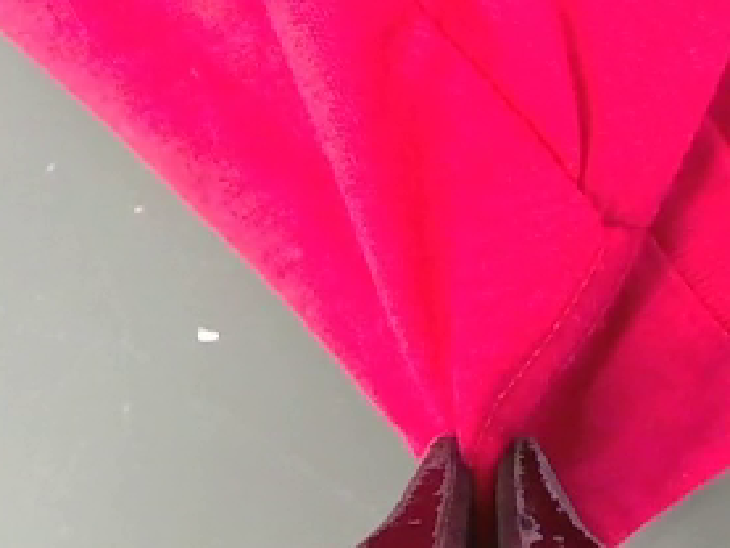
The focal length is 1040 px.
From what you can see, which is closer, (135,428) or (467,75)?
(467,75)

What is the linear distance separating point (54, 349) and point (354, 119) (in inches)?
2.76

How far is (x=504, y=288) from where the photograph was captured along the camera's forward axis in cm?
14.2

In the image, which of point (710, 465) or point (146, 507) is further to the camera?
point (146, 507)

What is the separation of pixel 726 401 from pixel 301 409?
69 mm

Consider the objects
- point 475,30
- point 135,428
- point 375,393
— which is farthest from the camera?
point 135,428

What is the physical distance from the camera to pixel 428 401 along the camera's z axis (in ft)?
0.49

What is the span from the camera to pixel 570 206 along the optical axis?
0.14 m

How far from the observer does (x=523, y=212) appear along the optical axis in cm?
14.2

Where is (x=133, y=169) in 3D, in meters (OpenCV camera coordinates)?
(-0.034, -0.016, 0.163)

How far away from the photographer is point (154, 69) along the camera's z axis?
0.494 feet

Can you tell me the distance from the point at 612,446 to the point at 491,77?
0.06 meters

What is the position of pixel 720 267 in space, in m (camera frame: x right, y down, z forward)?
(0.051, -0.001, 0.142)

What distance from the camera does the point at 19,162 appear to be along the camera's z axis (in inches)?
6.54

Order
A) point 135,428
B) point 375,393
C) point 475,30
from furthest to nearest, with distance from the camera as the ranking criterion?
point 135,428 > point 375,393 > point 475,30

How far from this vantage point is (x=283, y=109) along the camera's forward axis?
5.86 inches

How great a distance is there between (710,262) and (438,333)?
0.131 feet

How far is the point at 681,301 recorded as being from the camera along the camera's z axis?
0.473ft

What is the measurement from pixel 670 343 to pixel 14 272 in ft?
0.34

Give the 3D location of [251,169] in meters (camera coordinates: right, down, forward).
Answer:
(-0.016, -0.015, 0.152)

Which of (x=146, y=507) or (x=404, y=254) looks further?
(x=146, y=507)

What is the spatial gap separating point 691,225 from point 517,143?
0.03m

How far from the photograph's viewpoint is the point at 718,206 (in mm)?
140
